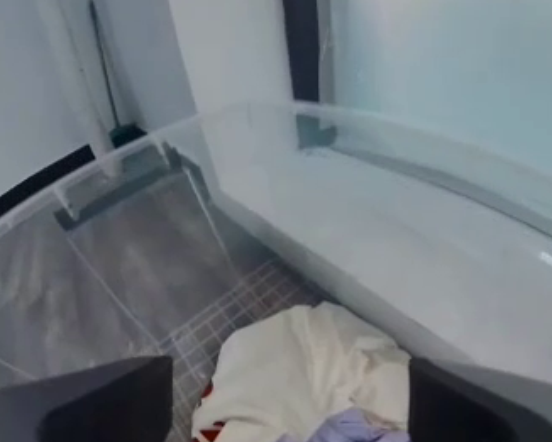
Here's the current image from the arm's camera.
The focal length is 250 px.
For the spot at [63, 73] versus the spot at [473, 93], the deeper object is the spot at [63, 73].
The camera depth at the spot at [393, 182] is 50.2 cm.
The spot at [68, 100] is farther from the camera than the spot at [320, 5] by 26.8 cm.
From the viewpoint of this photo, the spot at [469, 34] is 30.2 cm away.
The estimated distance from the spot at [473, 93] to the spot at [469, 34] is 9.9 cm.
The Euclidean distance from the spot at [63, 73] to the spot at [408, 231] measures 111.3 cm.
A string stretched from the spot at [393, 182] to the spot at [68, 100] would measure 107.4 cm.
